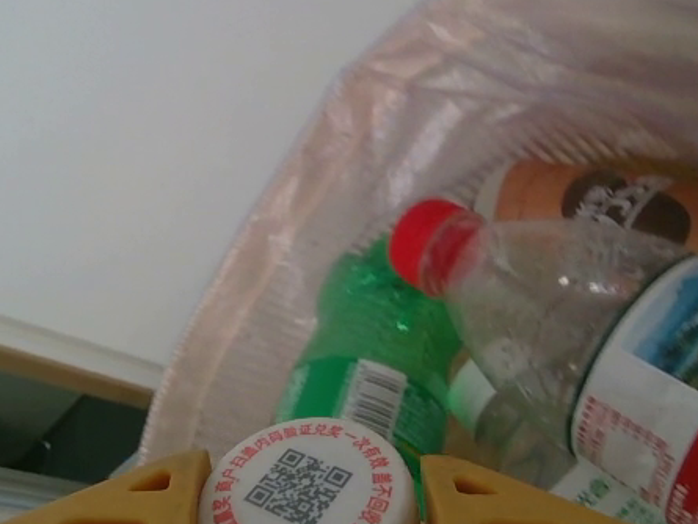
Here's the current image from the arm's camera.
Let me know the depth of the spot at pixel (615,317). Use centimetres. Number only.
15.7
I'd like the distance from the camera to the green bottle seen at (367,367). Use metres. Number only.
0.213
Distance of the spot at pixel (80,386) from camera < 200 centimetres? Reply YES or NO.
YES.
